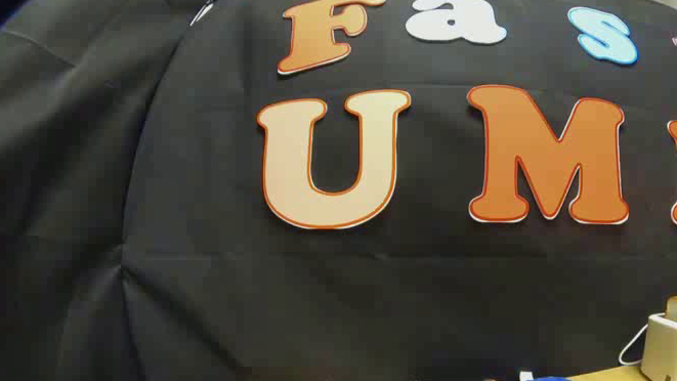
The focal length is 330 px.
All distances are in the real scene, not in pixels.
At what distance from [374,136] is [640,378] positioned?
832 mm

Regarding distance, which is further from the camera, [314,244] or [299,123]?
[299,123]

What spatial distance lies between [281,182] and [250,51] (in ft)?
1.442

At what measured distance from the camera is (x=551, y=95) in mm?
592

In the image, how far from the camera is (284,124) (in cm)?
71.2

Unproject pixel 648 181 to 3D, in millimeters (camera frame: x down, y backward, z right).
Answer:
(-69, -482, 664)

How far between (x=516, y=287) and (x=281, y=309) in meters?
0.476

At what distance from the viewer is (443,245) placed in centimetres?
58.0

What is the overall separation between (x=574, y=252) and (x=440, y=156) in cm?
34.8

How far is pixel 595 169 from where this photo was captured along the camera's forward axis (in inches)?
20.56

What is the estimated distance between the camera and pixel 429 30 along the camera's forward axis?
2.245 ft

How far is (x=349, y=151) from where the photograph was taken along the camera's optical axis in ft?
2.175

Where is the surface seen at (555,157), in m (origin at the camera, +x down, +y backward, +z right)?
(-0.096, -0.547, 0.419)

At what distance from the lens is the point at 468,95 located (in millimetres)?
620

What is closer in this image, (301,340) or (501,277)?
(501,277)

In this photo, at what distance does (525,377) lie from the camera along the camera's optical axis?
1.584 feet

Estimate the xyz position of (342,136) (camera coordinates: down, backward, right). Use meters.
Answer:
(-0.127, -0.674, 0.005)

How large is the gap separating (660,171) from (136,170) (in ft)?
3.981

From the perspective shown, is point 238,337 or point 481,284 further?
point 238,337

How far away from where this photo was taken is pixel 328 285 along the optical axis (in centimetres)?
61.2

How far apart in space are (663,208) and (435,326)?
611mm
